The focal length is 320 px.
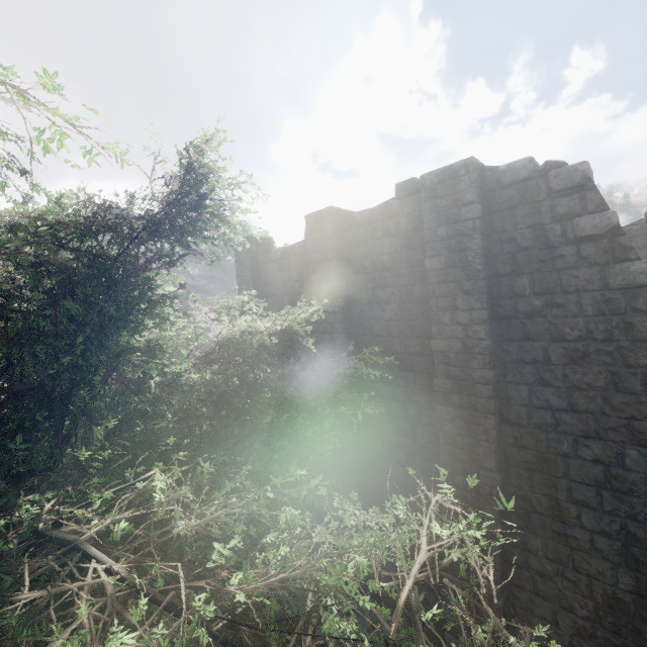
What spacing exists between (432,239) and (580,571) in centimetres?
764

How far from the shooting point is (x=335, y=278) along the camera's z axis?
33.4 feet

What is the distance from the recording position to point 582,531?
6.49 meters

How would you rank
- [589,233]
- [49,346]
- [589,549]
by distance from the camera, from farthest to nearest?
[589,549], [589,233], [49,346]

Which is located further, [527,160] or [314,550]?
[314,550]

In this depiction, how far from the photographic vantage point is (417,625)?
153 centimetres

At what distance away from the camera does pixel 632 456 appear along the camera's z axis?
232 inches

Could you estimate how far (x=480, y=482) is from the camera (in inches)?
294

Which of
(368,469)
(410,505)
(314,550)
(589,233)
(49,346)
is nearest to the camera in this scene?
(49,346)

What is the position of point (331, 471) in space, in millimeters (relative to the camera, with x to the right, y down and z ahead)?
(259, 5054, 11039)

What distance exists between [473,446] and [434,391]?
1571 millimetres

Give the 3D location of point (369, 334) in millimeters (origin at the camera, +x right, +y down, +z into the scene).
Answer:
(1406, 325, 9891)

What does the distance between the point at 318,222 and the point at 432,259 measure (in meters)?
4.20

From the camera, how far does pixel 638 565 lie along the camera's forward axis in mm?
5941

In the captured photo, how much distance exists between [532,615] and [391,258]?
9031 mm

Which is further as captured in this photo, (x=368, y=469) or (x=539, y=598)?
(x=368, y=469)

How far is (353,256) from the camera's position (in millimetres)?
10094

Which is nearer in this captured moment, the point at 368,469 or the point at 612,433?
the point at 612,433

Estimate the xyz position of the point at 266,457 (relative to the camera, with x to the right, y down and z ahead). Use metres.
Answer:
(-0.76, 1.79, 4.32)

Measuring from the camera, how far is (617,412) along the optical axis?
5.98 m

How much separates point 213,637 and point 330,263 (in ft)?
30.7

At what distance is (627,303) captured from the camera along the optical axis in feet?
18.9

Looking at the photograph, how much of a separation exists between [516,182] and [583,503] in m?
6.67
